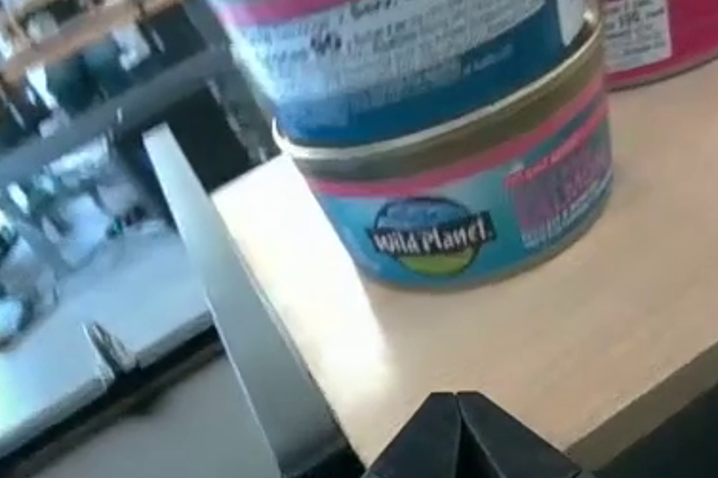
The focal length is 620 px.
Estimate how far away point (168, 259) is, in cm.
267.6
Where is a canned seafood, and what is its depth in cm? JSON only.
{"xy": [680, 12], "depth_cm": 19.2}
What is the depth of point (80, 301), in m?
2.693
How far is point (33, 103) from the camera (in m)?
2.736
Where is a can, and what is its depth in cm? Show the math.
Pixel: (458, 202)
Opposite edges: (336, 228), (606, 113)
Apparent size = √((606 − 336)² + (228 − 113)²) = 293 px
Actual size ≈ 7.2 cm
Distance = focal length × actual size / apparent size = 620 × 7.2 / 293 = 15.2 cm
